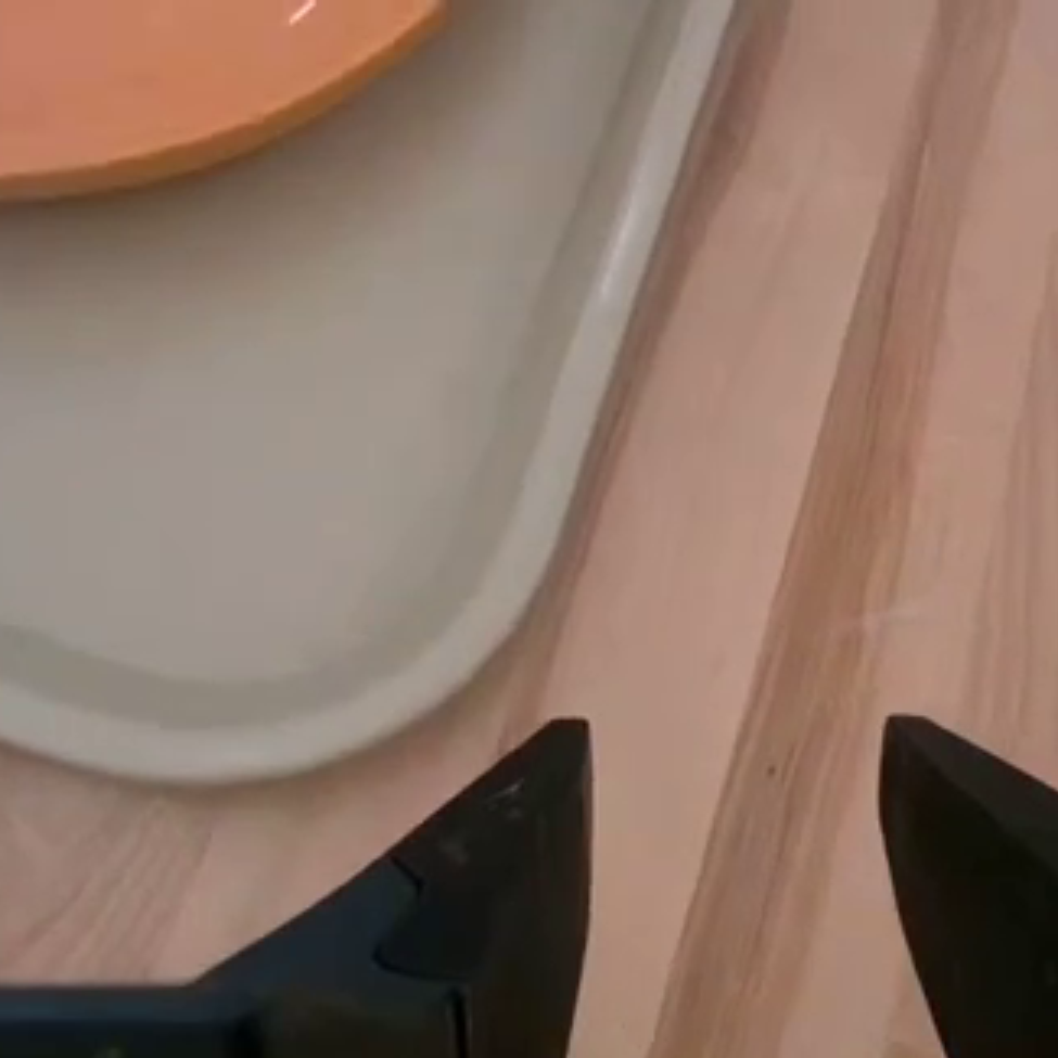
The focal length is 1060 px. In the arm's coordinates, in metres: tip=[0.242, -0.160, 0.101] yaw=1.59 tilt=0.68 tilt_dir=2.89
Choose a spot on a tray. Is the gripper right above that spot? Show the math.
Tray: pixel (96, 473)
Spot straight below the gripper: (572, 851)
Offset right in the picture: about -0.102 m
Offset up in the picture: about 0.076 m
Picture right, in the arm's axes = (cos(yaw), sin(yaw)) = (cos(1.59), sin(1.59)) = (-0.019, 1.000)
Picture up, in the arm's axes = (-sin(yaw), cos(yaw)) = (-1.000, -0.019)
Move = offset right * picture right + offset up * picture up = -0.102 * (-0.019, 1.000) + 0.076 * (-1.000, -0.019) = (-0.074, -0.103) m
New position = tip + move = (0.242, -0.160) + (-0.074, -0.103) = (0.168, -0.263) m
Distance to move = sqrt((-0.074)^2 + (-0.103)^2) = 0.127 m
Lined up (within 0.02 m)? 0.127 >= 0.02, so no
